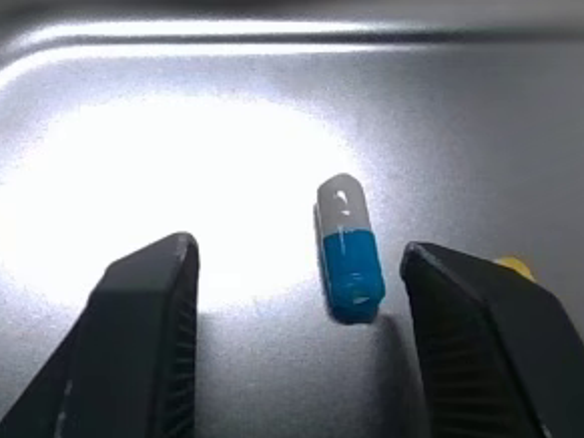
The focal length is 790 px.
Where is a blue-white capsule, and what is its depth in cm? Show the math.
Position in the image: (350, 252)
Endpoints: (335, 177), (361, 321)
Apparent size = sqrt((361 - 335)^2 + (321 - 177)^2) = 146 px
Physical size ≈ 2.3 cm
Depth = focal length * physical size / apparent size = 790 * 2.3 / 146 = 12.4 cm
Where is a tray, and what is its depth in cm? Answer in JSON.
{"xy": [43, 43], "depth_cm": 13.0}
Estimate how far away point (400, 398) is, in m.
0.112
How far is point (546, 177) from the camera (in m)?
0.127
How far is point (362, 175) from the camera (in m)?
0.125
